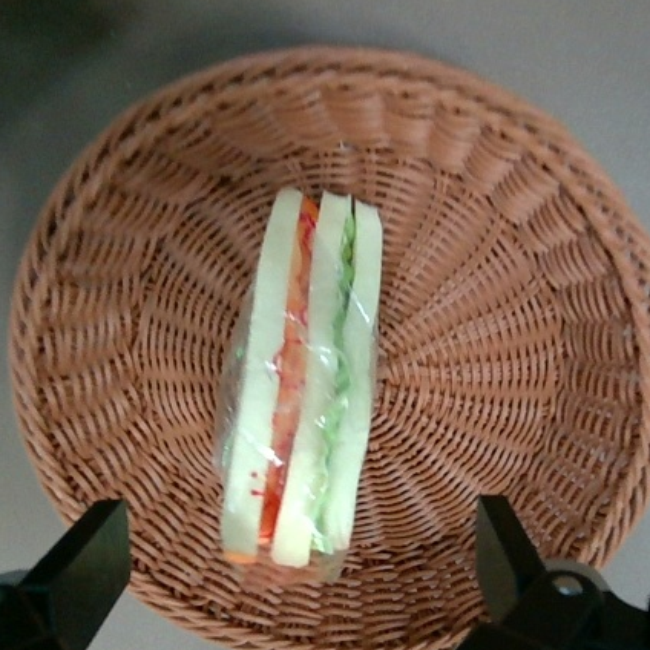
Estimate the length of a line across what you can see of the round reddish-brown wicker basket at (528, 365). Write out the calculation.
True size ~ 28.8 cm
Opposite edges: (62, 516), (615, 188)
Apparent size = sqrt((615 - 62)**2 + (516 - 188)**2) = 643 px
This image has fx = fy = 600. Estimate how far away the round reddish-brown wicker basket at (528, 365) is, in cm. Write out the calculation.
Distance = focal length * true size / apparent size = 600 * 28.8 / 643 = 26.9 cm
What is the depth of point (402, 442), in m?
0.313
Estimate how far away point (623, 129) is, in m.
0.278
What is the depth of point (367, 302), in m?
0.244
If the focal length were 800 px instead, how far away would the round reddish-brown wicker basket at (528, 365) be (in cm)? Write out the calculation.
Distance = focal length * true size / apparent size = 800 * 28.8 / 643 = 35.8 cm
